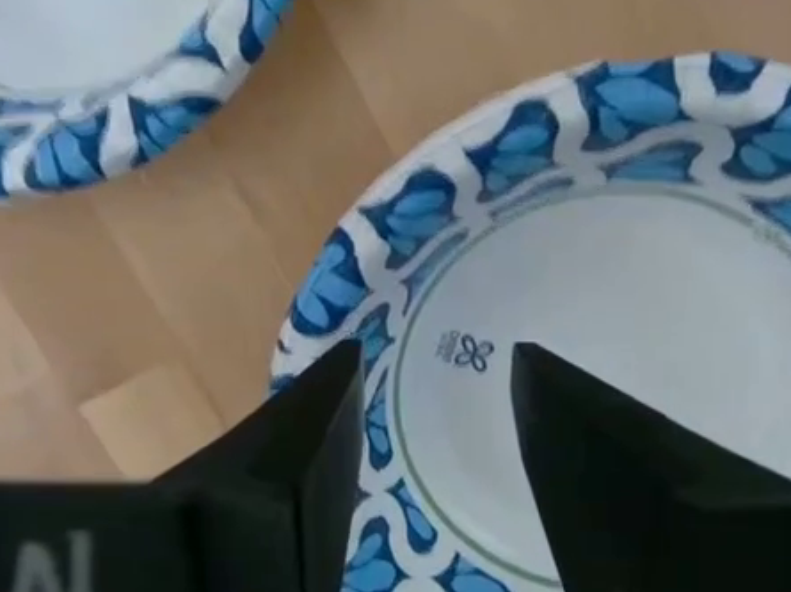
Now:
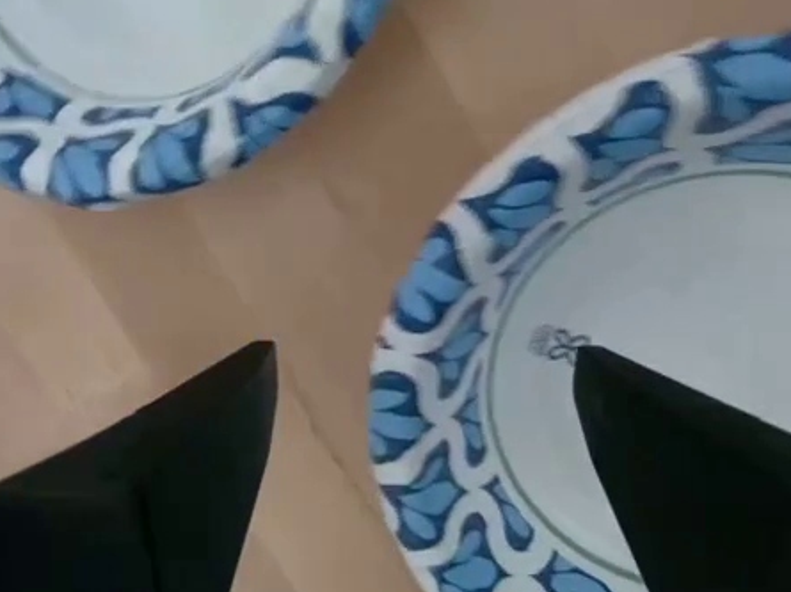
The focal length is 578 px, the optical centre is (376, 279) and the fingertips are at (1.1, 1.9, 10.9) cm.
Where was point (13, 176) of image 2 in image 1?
out of view
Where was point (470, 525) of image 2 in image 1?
[371, 528]
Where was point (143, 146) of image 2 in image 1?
[39, 141]
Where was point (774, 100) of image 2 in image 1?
[649, 123]
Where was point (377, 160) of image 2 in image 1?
[288, 165]
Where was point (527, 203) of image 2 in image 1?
[422, 212]
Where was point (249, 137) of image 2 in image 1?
[148, 137]
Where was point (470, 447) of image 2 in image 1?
[374, 450]
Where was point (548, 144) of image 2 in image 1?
[441, 156]
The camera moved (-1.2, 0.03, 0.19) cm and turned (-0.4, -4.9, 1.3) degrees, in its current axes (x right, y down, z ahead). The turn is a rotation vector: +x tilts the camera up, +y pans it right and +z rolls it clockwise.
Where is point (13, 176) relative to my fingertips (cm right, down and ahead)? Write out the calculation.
Match in image 1: out of view, so can't triangulate
Depth by eye ≈ 14.8 cm
Right of the camera = (x - centre x) × depth / focal length = (13 - 376) × 14.8 / 578 = -9.3 cm
Down from the camera = (y - centre y) × depth / focal length = (176 - 279) × 14.8 / 578 = -2.6 cm
From the fingertips = (right, down, depth) - fingertips = (-9.3, -2.6, 14.8) - (1.1, 1.9, 10.9) = (-10.4, -4.5, 3.9) cm
Is that point where the fingertips would close? no
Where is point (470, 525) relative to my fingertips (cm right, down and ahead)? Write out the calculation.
Match in image 1: (371, 528)
Lens distortion: small
Without the rotation = (371, 528) rotated by (0.4, 4.9, -1.3) degrees = (426, 524)
Shift in x = 426 - 470 = -44 px
Pixels from centre = 426 - 376 = 50 px
Depth = (focal length × move right - pixels from centre × move ahead) / shift = (578 × (-1.2) - 50 × 0.19) / (-44) = (-693.6 - 9.5) / (-44) = -703.1 / (-44) = 16.0 cm
Right of the camera = (x - centre x) × depth / focal length = (470 - 376) × 16.0 / 578 = 2.6 cm
Down from the camera = (y - centre y) × depth / focal length = (525 - 279) × 16.0 / 578 = 6.8 cm
From the fingertips = (right, down, depth) - fingertips = (2.6, 6.8, 16.0) - (1.1, 1.9, 10.9) = (1.5, 4.9, 5.1) cm
Is that point where the fingertips would close? no
